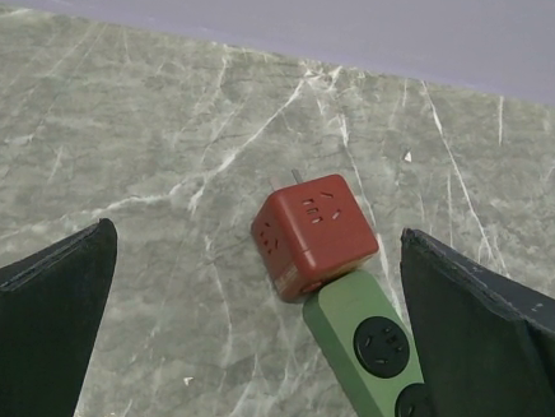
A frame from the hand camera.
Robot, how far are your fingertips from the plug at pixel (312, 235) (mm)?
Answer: 150
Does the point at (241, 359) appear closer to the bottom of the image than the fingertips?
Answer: yes
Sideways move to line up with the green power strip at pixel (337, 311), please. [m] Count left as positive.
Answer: -0.044
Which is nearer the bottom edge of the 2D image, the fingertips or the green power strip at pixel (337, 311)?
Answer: the green power strip at pixel (337, 311)
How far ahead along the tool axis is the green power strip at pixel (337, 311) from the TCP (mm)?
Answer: 51
